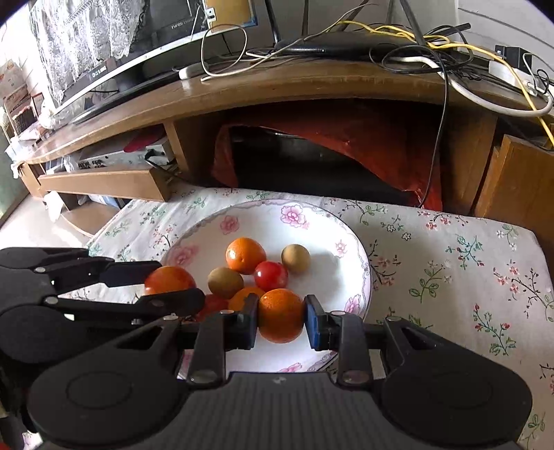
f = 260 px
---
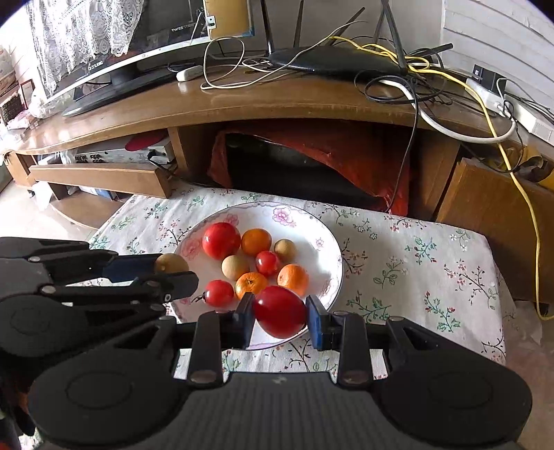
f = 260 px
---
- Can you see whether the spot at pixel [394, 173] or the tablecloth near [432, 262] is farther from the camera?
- Of the spot at pixel [394, 173] and the tablecloth near [432, 262], the more remote from the camera is the spot at pixel [394, 173].
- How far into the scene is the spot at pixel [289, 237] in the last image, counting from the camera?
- The depth of the spot at pixel [289, 237] in the last image is 30.6 cm.
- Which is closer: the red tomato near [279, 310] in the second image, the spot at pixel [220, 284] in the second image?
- Comparing the red tomato near [279, 310] in the second image and the spot at pixel [220, 284] in the second image, the smaller distance from the camera belongs to the red tomato near [279, 310] in the second image.
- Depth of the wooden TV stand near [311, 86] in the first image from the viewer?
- The camera sees the wooden TV stand near [311, 86] in the first image at a depth of 21.9 cm.
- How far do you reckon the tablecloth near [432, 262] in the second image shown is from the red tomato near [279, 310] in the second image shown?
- As the crow flies, the tablecloth near [432, 262] in the second image shown to the red tomato near [279, 310] in the second image shown is 23.1 cm.
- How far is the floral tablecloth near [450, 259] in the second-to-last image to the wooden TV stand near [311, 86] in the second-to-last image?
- The distance separating the floral tablecloth near [450, 259] in the second-to-last image and the wooden TV stand near [311, 86] in the second-to-last image is roughly 21.2 cm.
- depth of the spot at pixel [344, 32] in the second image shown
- The spot at pixel [344, 32] in the second image shown has a depth from the camera of 42.5 cm.
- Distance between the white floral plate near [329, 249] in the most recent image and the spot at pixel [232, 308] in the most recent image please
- The spot at pixel [232, 308] in the most recent image lies at a distance from the white floral plate near [329, 249] in the most recent image of about 11.8 cm.
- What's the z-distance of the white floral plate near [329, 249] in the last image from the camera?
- The white floral plate near [329, 249] in the last image has a depth from the camera of 27.0 cm.
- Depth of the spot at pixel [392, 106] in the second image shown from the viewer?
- The camera's distance to the spot at pixel [392, 106] in the second image shown comes out to 26.0 cm.
